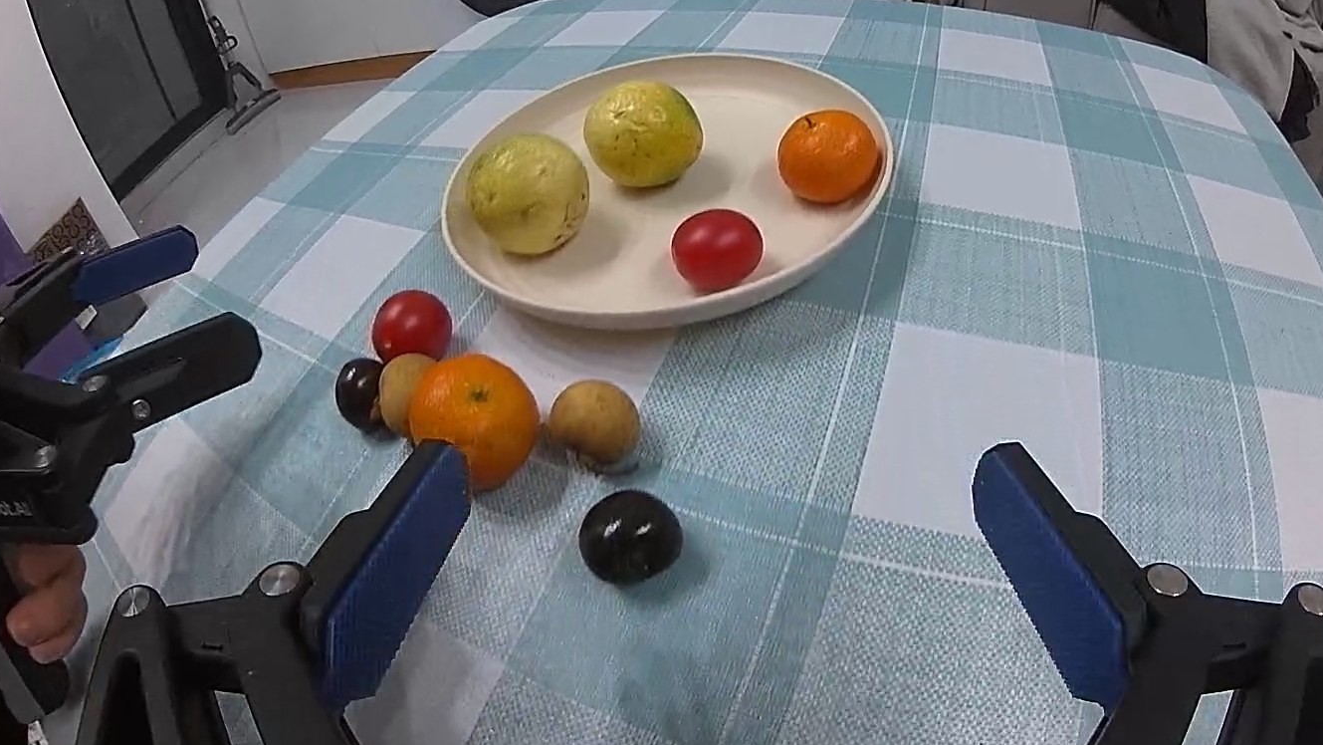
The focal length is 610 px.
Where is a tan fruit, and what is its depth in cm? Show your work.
Position in the image: (595, 425)
Opposite edges: (554, 403), (639, 446)
Apparent size = √((639 - 554)² + (446 - 403)²) = 95 px
Physical size ≈ 2.7 cm
Distance = focal length × physical size / apparent size = 610 × 2.7 / 95 = 17.3 cm
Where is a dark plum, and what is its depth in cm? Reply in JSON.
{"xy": [358, 392], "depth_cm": 18.2}
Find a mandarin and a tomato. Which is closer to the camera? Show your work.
Mandarin: at (826, 156), depth ≈ 23.3 cm
Tomato: at (717, 248), depth ≈ 20.7 cm
Depths: 20.7 < 23.3
Answer: tomato
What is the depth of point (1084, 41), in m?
0.379
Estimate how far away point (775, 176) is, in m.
0.270
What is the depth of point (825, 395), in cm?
19.1
